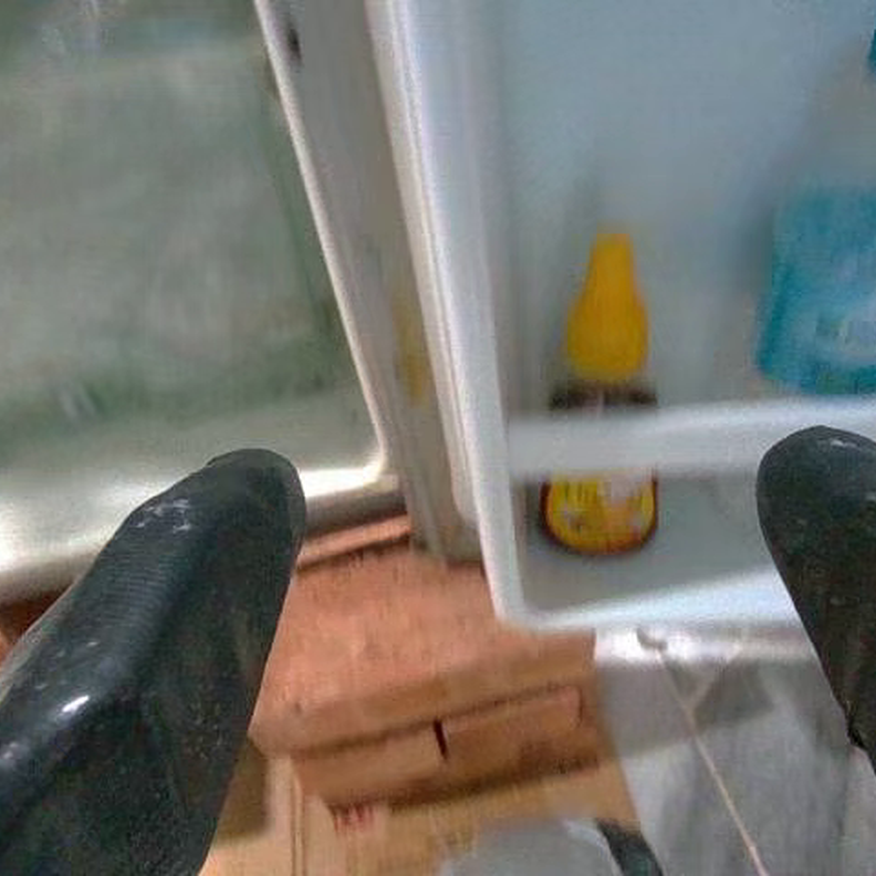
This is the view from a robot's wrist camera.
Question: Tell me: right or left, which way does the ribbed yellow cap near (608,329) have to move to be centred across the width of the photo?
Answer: left

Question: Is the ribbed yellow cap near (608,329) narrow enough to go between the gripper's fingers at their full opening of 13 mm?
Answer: no

